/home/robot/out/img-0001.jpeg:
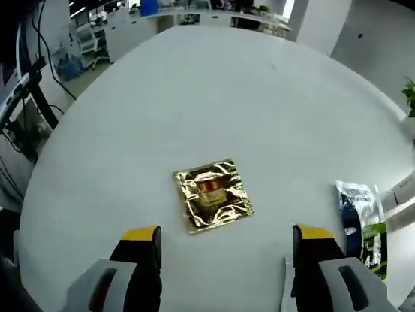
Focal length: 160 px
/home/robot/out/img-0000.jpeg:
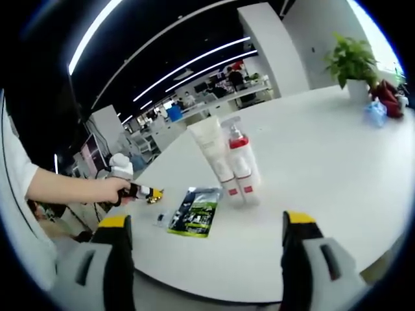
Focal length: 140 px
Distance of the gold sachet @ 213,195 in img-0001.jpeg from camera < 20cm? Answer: yes
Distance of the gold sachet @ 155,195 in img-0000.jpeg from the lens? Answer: 40.0cm
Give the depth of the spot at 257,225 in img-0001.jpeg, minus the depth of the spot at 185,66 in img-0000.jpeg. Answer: -394.7cm
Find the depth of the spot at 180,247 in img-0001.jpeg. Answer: 11.7cm
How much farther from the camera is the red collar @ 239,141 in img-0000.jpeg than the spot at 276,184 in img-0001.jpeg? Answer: 8.8cm
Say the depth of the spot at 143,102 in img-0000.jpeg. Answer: 485.3cm
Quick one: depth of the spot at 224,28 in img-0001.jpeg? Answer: 60.4cm
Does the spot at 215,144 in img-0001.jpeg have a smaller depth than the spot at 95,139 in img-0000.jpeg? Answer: yes
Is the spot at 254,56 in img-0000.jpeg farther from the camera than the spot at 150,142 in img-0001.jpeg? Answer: yes
